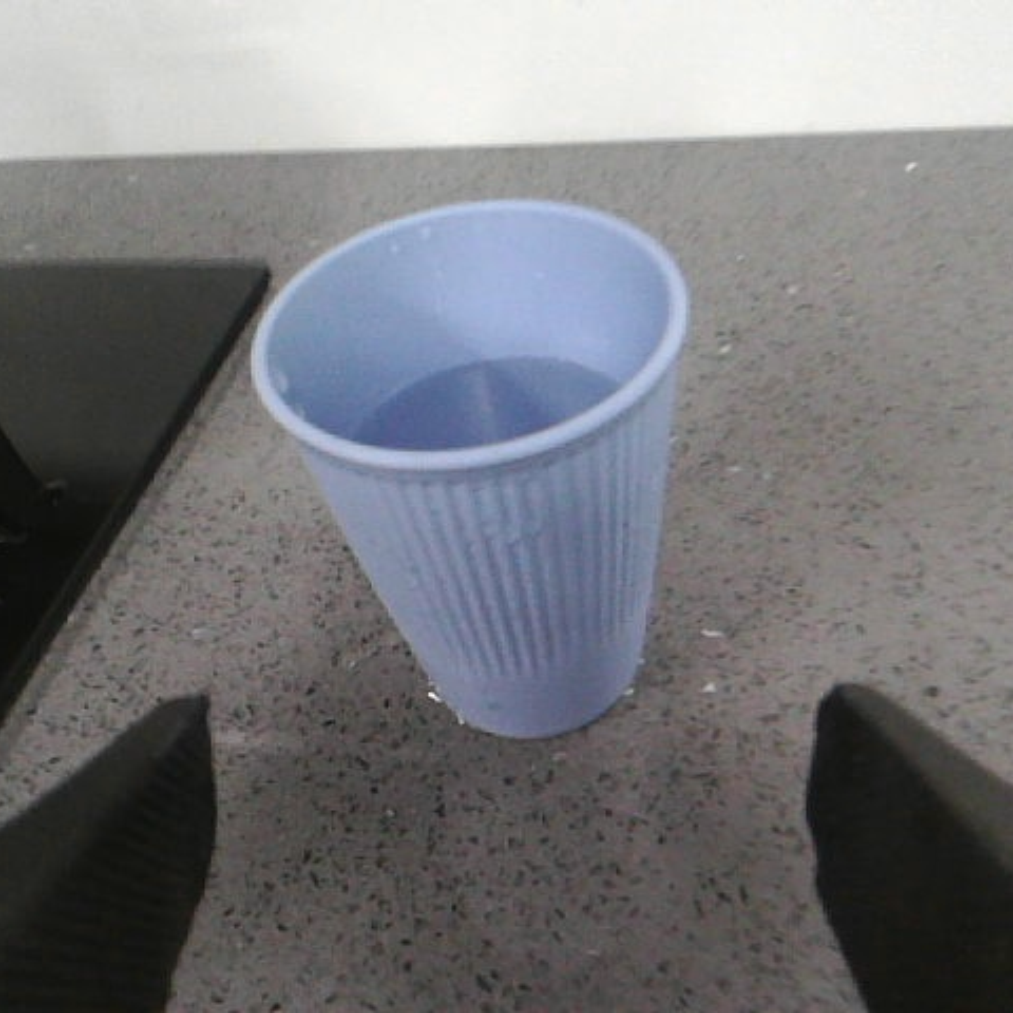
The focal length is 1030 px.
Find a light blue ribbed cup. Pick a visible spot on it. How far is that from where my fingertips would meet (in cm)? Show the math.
Where the fingertips would meet: at (528, 765), depth ≈ 11.7 cm
Light blue ribbed cup: at (465, 368), depth ≈ 22.3 cm
Ahead = object depth − fingertip depth = 22.3 − 11.7 = 10.6 cm
Right of the fingertips ≈ -1.3 cm
Down from the fingertips ≈ -5.7 cm
Total distance = √(ahead² + right² + down²) = √(10.6² + (-1.3)² + (-5.7)²) = 12.1 cm
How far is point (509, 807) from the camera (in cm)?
23.8
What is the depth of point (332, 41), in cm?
44.4
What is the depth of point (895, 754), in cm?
9.5
